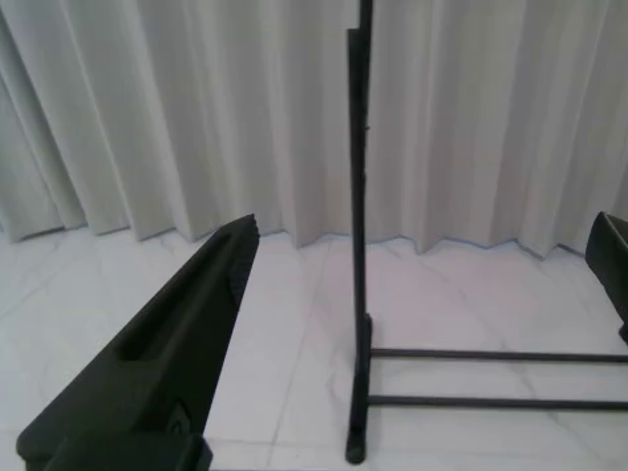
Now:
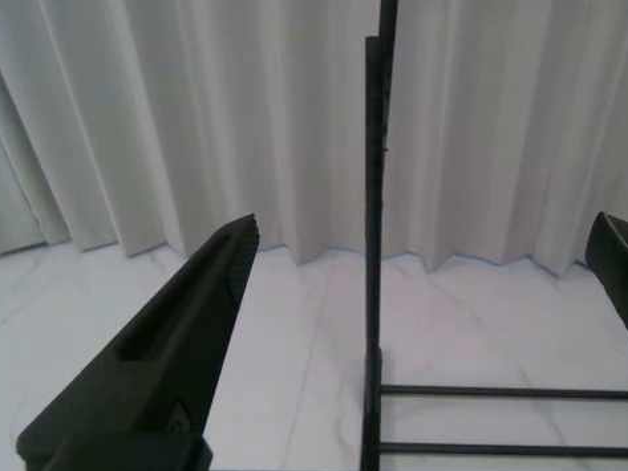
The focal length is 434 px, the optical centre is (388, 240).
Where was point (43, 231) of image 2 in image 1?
[61, 216]
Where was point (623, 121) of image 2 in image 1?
[596, 110]
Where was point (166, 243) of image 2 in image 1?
[175, 228]
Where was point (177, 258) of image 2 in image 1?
[184, 242]
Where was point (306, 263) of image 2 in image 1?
[304, 246]
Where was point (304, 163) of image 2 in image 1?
[302, 152]
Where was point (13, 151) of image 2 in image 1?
[35, 143]
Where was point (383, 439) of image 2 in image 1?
[371, 394]
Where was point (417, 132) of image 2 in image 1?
[406, 122]
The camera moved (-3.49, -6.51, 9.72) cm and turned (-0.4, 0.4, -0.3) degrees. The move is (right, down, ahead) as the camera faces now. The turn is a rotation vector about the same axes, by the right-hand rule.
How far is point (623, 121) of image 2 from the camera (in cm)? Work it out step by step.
Match in image 1: (596, 110)
Lens distortion: small
Corrected for the turn = (596, 110) rotated by (0.4, -0.4, 0.3) degrees = (593, 108)
Disparity in x = 593 - 623 = -30 px
Pixels from centre = 593 - 388 = 205 px
Depth = (focal length · move right - pixels from centre · move ahead) / disparity = (434 · (-3.49) - 205 · 9.72) / (-30) = (-1514.66 - 1992.6) / (-30) = -3507.26 / (-30) = 116.9 cm
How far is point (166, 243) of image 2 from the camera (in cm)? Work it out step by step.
Match in image 1: (175, 228)
Lens distortion: small
Corrected for the turn = (175, 228) rotated by (0.4, -0.4, 0.3) degrees = (171, 224)
Disparity in y = 224 - 243 = -19 px
Pixels from centre = 224 - 240 = -16 px
Depth = (focal length · move down - pixels from centre · move ahead) / disparity = (434 · (-6.51) - (-16) · 9.72) / (-19) = (-2825.34 - (-155.52)) / (-19) = -2669.82 / (-19) = 140.5 cm
